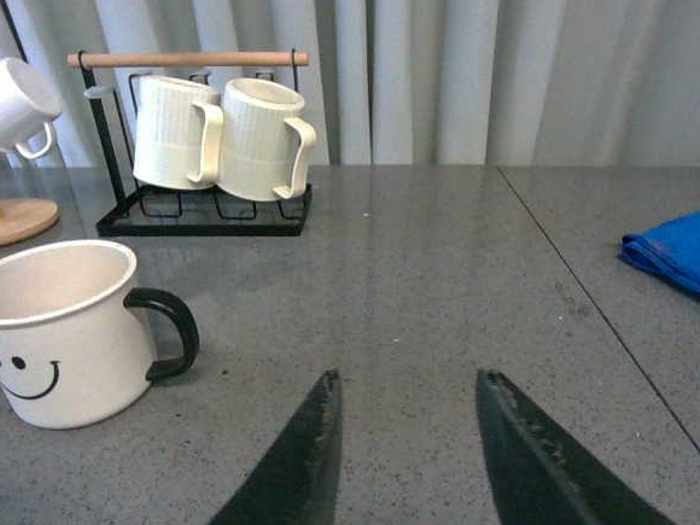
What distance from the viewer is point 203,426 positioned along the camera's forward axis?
0.292 meters

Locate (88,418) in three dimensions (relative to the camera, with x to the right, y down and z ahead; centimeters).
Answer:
(-15.7, 9.3, 28.5)

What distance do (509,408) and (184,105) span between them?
17.66 inches

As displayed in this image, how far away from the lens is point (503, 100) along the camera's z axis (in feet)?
2.359

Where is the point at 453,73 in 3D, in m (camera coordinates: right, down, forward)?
(0.148, -0.272, 0.692)

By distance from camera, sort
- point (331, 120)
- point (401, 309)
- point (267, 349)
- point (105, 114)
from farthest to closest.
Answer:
point (331, 120)
point (105, 114)
point (401, 309)
point (267, 349)

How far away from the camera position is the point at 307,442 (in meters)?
0.076

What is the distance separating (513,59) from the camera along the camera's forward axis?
0.686 m

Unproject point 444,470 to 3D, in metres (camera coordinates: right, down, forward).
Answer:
(0.052, 0.115, 0.262)

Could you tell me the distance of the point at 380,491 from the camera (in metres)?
0.251

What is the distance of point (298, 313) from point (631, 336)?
0.855 ft

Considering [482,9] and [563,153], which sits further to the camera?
[563,153]

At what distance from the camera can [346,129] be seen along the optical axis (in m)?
0.737

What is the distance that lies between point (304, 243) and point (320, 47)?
13.11 inches

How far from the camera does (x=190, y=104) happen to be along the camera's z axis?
0.455 m

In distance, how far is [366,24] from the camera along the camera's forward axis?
66.0 cm

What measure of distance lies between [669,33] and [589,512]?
81.7cm

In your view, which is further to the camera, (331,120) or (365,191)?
(331,120)

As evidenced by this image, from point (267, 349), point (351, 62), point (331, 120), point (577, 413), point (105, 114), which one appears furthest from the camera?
point (331, 120)

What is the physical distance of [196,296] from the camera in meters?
0.422

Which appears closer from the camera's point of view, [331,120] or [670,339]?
[670,339]

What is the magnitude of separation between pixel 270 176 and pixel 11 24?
49.0cm

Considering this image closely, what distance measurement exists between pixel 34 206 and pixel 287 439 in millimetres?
643
